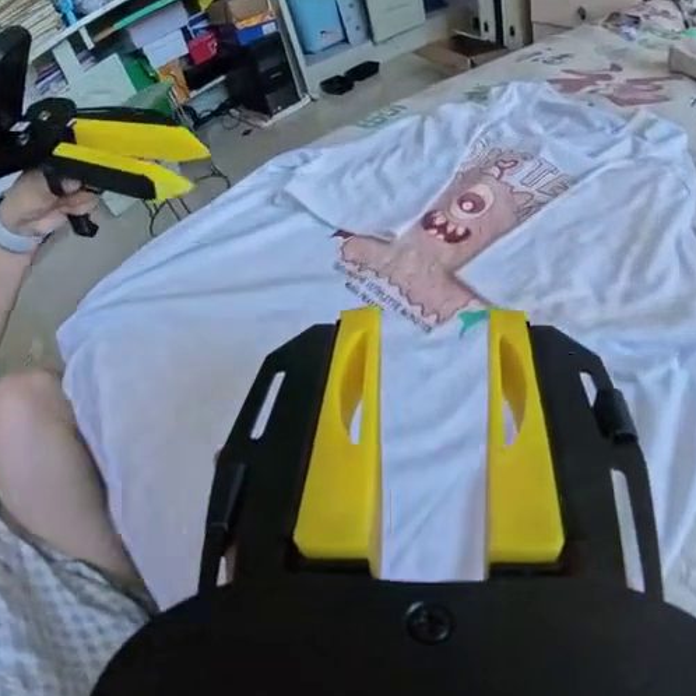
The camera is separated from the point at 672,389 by 195mm.
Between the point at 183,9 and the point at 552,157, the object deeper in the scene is the point at 183,9.
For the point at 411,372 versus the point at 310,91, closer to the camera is the point at 411,372.
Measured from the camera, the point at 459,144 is 414mm away.
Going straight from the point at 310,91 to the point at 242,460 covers 2165mm.
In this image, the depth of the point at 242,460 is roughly 80mm.
